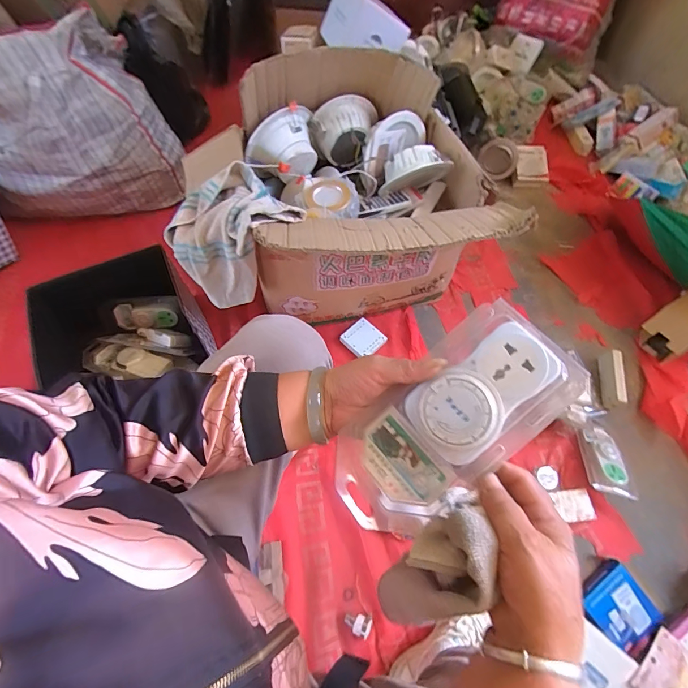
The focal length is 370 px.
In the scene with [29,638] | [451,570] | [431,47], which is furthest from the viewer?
[431,47]

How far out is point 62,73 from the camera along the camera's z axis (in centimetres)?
82.5

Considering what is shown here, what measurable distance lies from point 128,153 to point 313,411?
3.423ft

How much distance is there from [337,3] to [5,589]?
1184 millimetres

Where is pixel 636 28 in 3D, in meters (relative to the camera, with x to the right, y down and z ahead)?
(1.190, -1.282, 1.507)

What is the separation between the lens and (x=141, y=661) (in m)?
0.185

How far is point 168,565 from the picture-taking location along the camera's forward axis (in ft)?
0.713

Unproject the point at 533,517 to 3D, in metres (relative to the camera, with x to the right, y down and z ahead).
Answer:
(0.142, 0.130, 0.278)

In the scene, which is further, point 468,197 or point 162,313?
point 162,313

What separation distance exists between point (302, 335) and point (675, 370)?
1.051 m

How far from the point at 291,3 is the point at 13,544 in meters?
1.753

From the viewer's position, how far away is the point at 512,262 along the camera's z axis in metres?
1.137

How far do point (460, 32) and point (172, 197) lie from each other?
1124mm

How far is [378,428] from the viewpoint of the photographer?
1.089 ft

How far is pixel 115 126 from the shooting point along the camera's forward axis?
96.4 centimetres

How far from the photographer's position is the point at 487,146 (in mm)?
1259

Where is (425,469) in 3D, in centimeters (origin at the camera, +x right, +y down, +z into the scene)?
(7.0, 10.7, 31.6)

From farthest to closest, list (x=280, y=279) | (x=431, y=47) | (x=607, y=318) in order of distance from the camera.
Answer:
1. (x=431, y=47)
2. (x=607, y=318)
3. (x=280, y=279)

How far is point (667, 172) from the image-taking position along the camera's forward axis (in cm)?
122.4

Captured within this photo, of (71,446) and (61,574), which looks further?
(71,446)

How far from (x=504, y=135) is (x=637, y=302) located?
2.238 feet

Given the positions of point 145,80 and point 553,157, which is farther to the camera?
point 553,157

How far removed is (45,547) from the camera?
175 mm
